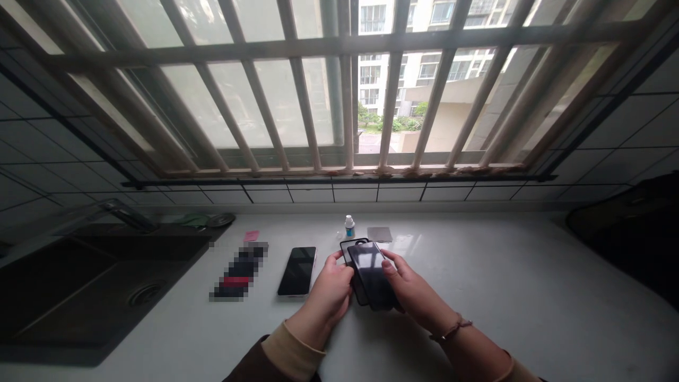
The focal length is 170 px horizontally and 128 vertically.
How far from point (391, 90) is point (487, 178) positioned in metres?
0.443

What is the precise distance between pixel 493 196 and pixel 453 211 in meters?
0.145

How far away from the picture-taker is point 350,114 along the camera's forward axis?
41.9 centimetres

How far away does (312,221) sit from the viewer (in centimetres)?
59.8

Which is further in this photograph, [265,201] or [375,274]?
[265,201]

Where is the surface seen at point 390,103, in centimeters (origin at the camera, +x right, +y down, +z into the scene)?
(10.8, -27.4, 39.7)

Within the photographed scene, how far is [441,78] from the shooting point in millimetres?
360

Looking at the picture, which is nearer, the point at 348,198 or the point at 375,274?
the point at 375,274

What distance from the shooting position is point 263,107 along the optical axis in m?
0.412

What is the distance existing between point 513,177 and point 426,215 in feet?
0.970

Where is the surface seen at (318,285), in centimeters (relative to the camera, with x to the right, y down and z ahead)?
(-4.8, 22.7, 30.8)

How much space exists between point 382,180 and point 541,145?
0.429 m

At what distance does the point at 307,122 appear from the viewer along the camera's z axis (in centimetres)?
43.2

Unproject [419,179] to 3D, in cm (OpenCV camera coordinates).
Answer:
(23.5, -5.0, 53.6)

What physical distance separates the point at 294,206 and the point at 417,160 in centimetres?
46.6

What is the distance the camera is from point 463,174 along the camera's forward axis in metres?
0.517

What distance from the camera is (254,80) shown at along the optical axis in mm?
379

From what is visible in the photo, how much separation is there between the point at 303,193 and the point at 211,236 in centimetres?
34.2

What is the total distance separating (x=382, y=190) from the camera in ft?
1.903

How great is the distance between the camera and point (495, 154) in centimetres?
48.6
